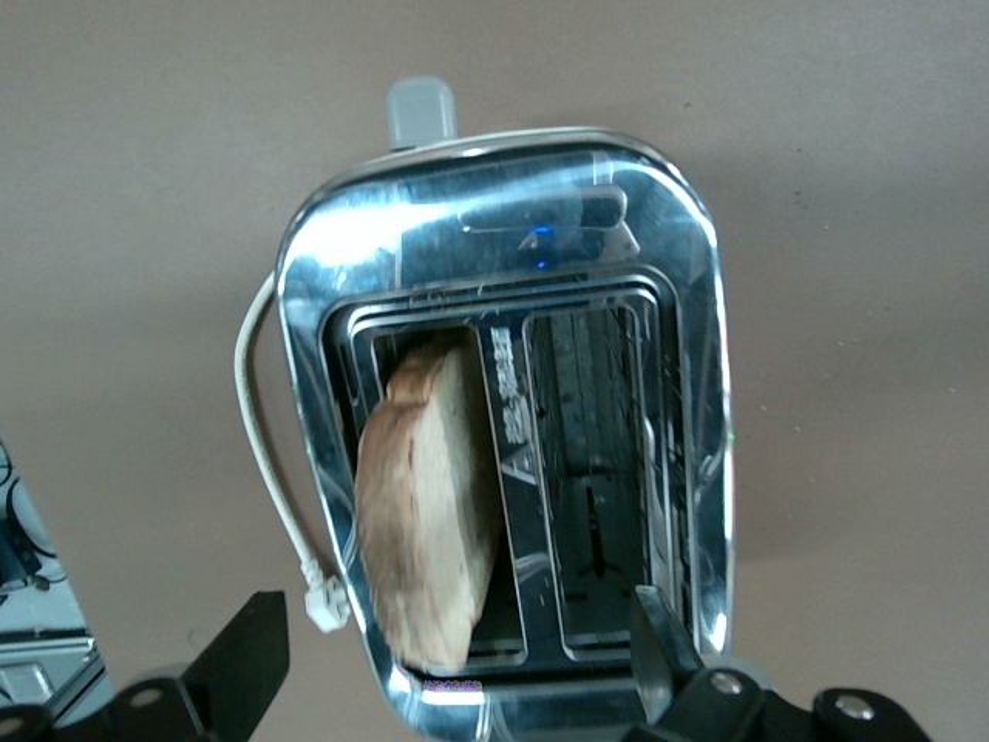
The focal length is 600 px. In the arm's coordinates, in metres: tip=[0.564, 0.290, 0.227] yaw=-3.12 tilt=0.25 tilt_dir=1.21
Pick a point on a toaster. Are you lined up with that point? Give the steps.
Toaster: at (680, 308)
Going straight down, the gripper lands at: (488, 486)
Error right in the image ~ 0.064 m
Error up in the image ~ 0.070 m
Image right, in the arm's axes = (cos(yaw), sin(yaw)) = (cos(-3.12), sin(-3.12)) = (-1.000, -0.022)
Image up, in the arm's axes = (-sin(yaw), cos(yaw)) = (0.022, -1.000)
Move = error right * image right + error up * image up = 0.064 * (-1.000, -0.022) + 0.070 * (0.022, -1.000) = (-0.062, -0.071) m
New position = tip + move = (0.564, 0.290) + (-0.062, -0.071) = (0.502, 0.219) m
Length of the move = sqrt((-0.062)**2 + (-0.071)**2) = 0.094 m
Lined up (within 0.02 m)? 0.094 >= 0.02, so no
